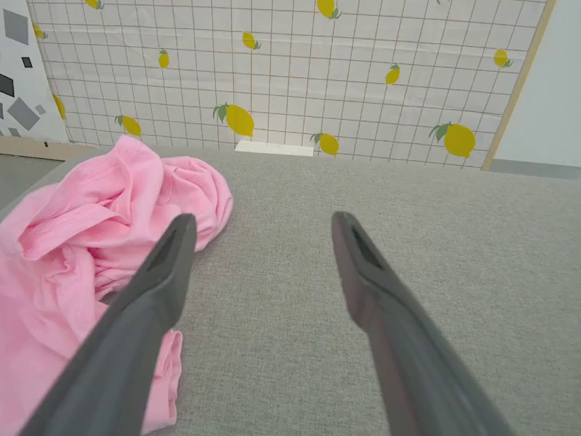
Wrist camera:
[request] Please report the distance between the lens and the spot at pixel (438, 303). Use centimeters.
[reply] The spot at pixel (438, 303) sits about 27.1 cm away.
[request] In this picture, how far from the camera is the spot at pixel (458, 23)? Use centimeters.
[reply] Its depth is about 77.0 cm.
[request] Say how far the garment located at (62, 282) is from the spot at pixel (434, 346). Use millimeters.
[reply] Approximately 227 mm.
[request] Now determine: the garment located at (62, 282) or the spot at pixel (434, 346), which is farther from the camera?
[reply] That's the garment located at (62, 282).
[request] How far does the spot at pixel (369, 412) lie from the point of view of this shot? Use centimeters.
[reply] 20.9 cm or so.
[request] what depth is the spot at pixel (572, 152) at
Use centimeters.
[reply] 112.6 cm or so.
